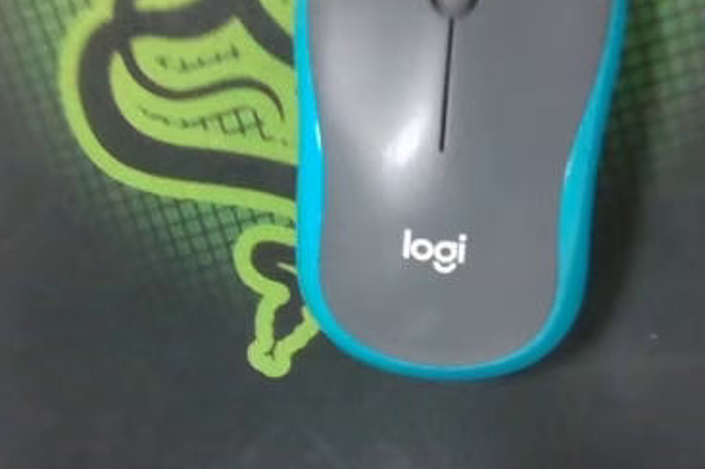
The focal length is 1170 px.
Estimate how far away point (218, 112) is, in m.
0.238
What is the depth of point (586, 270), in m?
0.215
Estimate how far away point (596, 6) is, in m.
0.200
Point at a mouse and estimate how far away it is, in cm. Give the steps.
Position in the image: (460, 22)
Opposite edges: (298, 117), (607, 117)
Apparent span = 607 − 298 = 309 px
Physical span ≈ 5.4 cm
Depth = focal length × physical span ÷ apparent span = 1170 × 5.4 ÷ 309 = 20.4 cm
